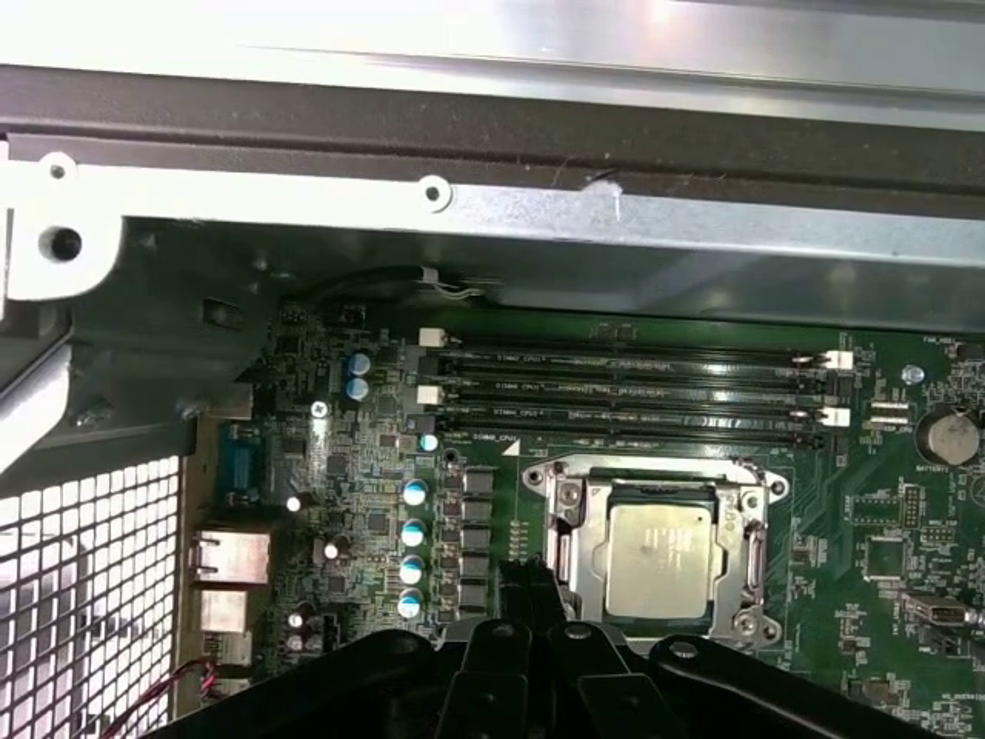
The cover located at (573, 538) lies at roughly 0.227 m from the camera.
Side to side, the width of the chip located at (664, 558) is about 0.040 m.
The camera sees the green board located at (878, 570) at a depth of 0.237 m.
